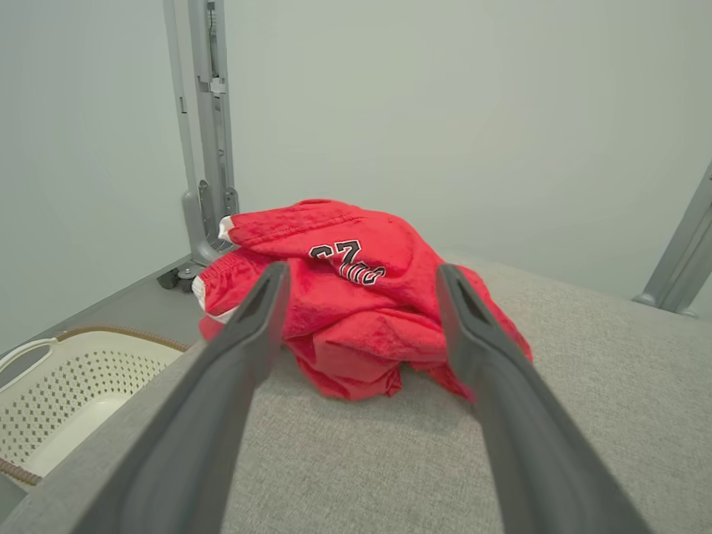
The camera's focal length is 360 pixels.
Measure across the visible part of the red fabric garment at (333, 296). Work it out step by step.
True size: about 14.3 cm
Endpoints: (332, 201), (336, 397)
Apparent size = sqrt((336 - 332)^2 + (397 - 201)^2) = 196 px
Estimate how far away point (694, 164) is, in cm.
55.9
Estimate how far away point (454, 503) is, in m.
0.20
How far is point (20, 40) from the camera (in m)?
0.50
